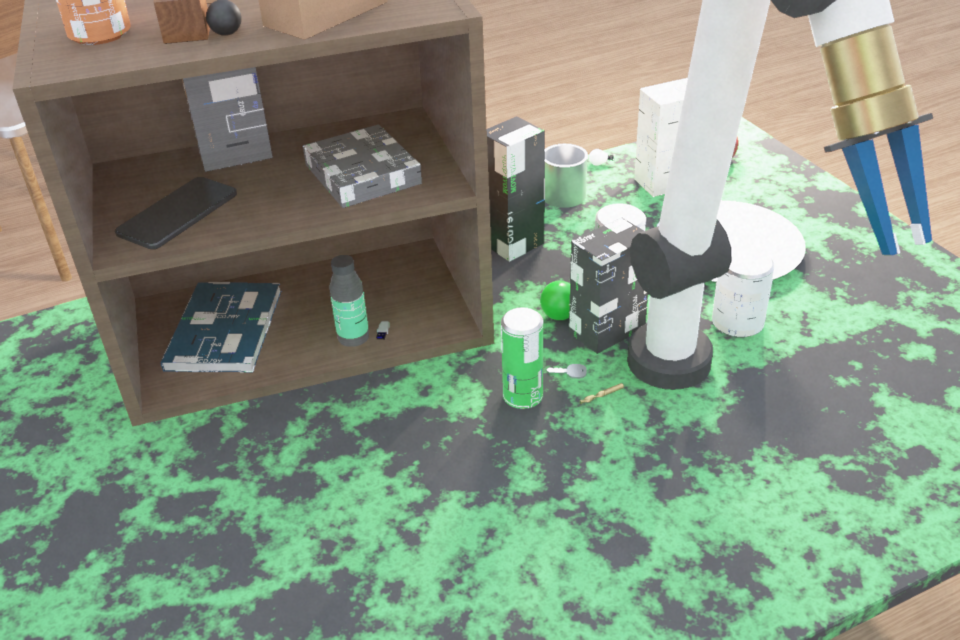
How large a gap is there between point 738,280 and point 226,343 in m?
0.713

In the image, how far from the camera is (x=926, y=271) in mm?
1522

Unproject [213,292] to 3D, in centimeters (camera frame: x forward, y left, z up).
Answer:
(149.1, 39.9, 4.1)

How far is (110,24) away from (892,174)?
248.2cm

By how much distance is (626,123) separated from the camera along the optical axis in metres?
3.273

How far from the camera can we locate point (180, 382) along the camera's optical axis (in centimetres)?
136.0

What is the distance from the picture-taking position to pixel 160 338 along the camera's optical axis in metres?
1.436

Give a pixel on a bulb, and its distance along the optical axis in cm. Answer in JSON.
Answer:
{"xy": [600, 157], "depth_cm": 179.1}

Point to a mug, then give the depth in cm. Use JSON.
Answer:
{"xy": [565, 175], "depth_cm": 166.4}

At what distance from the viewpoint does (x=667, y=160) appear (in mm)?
1683

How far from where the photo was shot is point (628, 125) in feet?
10.700

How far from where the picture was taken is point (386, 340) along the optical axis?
4.639ft

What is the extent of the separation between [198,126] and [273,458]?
17.43 inches

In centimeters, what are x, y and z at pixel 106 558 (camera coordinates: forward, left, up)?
(114.9, 43.1, -27.5)

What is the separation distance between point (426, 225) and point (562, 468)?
529 mm

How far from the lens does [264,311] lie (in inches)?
57.09

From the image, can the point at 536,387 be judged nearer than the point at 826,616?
No

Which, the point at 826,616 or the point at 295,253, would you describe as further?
the point at 295,253

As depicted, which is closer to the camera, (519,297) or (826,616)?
(826,616)
